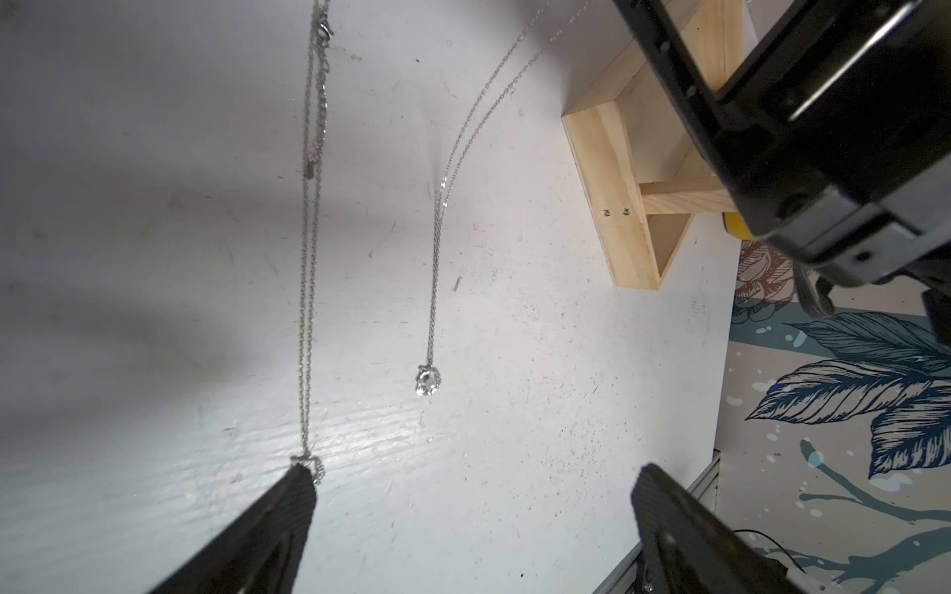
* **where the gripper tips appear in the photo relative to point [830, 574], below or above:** above
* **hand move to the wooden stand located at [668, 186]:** 13.4 cm to the right, 4.4 cm up, 17.2 cm forward
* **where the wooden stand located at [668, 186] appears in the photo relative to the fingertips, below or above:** above
